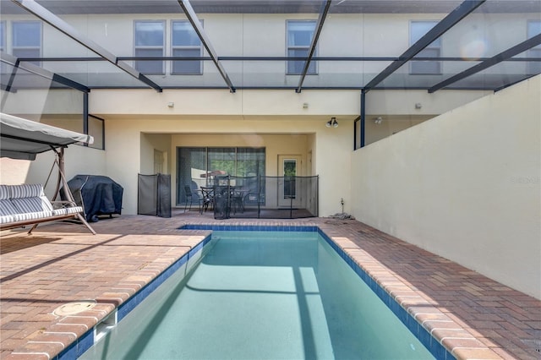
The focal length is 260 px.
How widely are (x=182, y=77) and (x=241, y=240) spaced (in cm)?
421

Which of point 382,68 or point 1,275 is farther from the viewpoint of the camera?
point 382,68

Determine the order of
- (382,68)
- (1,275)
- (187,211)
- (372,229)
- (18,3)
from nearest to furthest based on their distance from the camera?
(1,275), (18,3), (372,229), (382,68), (187,211)

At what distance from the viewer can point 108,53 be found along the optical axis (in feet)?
16.4

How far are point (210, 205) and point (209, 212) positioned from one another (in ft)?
2.43

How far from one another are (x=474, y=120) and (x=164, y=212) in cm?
647

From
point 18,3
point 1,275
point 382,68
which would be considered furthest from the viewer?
point 382,68

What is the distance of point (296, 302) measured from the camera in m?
2.80

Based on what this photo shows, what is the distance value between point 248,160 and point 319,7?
5082 mm

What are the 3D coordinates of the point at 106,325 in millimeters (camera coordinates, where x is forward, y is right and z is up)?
(1952, -1226, -1088)

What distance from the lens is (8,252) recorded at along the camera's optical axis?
3305 millimetres

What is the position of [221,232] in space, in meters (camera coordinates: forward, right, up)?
(5.65, -1.05, -1.14)

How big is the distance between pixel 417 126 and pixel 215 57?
3.59m

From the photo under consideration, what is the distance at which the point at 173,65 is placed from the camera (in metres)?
6.38

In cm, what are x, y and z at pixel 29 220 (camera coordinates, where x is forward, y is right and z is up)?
(332, -306, -51)

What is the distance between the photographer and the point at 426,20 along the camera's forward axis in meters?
6.23

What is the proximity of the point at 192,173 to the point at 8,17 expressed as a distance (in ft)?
19.3

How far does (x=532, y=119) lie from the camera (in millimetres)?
2170

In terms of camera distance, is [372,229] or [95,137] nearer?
[372,229]

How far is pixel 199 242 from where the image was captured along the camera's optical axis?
4074mm

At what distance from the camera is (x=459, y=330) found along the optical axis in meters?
1.66

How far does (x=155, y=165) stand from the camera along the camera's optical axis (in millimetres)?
8344

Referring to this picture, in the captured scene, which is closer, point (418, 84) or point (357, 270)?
point (357, 270)
